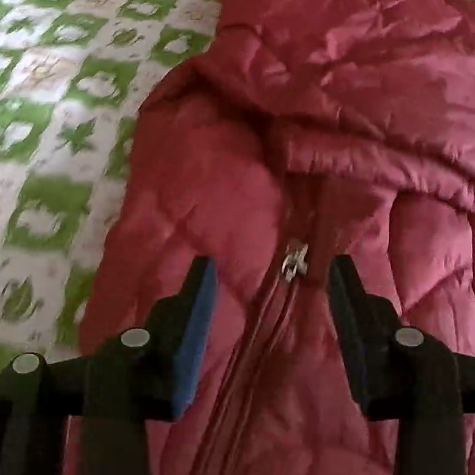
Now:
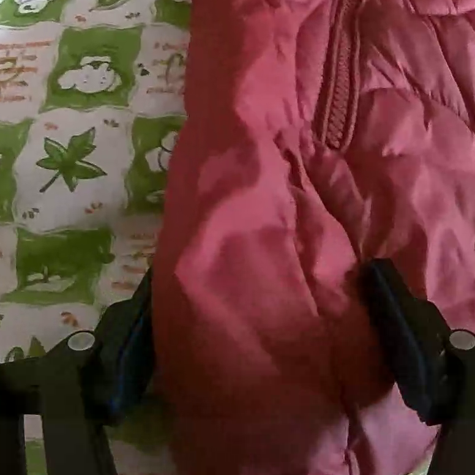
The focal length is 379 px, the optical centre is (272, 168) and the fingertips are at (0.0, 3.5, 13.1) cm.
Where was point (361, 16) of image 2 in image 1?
[264, 368]
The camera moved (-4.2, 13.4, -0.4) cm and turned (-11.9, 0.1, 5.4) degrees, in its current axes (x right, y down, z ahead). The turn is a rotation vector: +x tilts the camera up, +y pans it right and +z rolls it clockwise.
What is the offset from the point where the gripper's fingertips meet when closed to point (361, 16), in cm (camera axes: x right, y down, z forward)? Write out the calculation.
Match in image 1: (264, 368)
Lens distortion: too large to triangulate
Depth by eye: about 17.6 cm
Right of the camera: about 4.5 cm
Down from the camera: about -7.6 cm
Offset = (right, down, depth) - fingertips = (4.5, -7.6, 17.6) - (0.0, 3.5, 13.1) = (4.5, -11.1, 4.5) cm
If I closed now, would that point be between the fingertips? no
